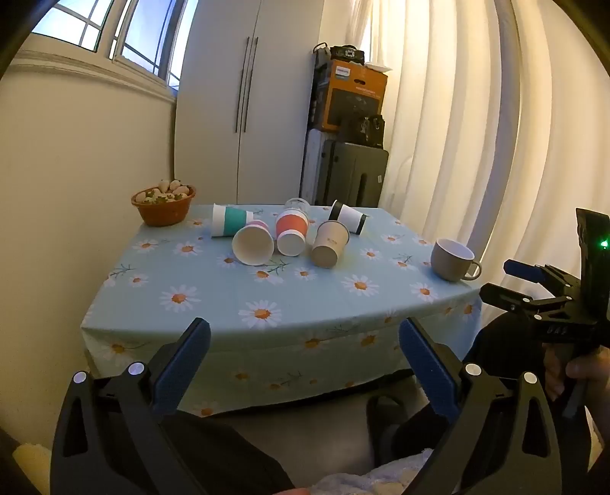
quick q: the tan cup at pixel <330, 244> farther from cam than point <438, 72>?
nope
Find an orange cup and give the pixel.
<292, 232>
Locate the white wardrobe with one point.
<244, 95>
